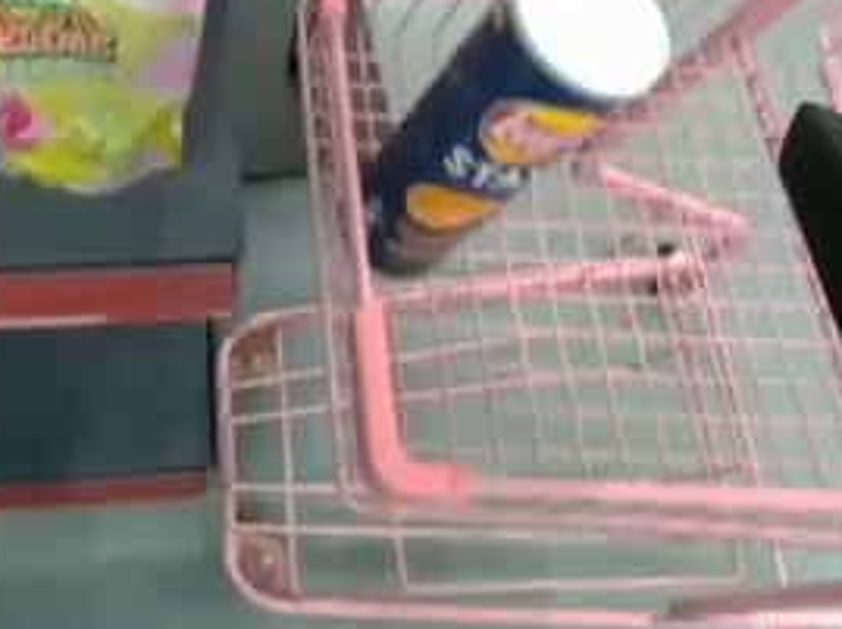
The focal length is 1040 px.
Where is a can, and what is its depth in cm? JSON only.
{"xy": [561, 54], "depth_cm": 39.9}
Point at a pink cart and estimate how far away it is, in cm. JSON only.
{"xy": [546, 436], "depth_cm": 113.3}
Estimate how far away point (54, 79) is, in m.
0.590
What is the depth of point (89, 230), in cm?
65.8
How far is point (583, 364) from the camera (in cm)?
117.7
